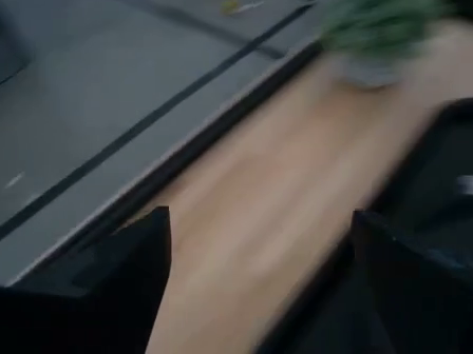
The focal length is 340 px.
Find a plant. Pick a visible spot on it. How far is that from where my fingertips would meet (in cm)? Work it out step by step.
Where the fingertips would meet: at (270, 227), depth: about 11.0 cm
Plant: at (382, 11), depth: about 37.2 cm
Ahead = object depth - fingertip depth = 37.2 - 11.0 = 26.2 cm
Right of the fingertips: about 14.8 cm
Down from the fingertips: about -19.1 cm
Total distance = sqrt(ahead^2 + right^2 + down^2) = sqrt(26.2^2 + 14.8^2 + (-19.1)^2) = 35.6 cm
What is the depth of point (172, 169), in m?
0.402
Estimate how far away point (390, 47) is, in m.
0.390
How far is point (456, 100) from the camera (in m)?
0.405
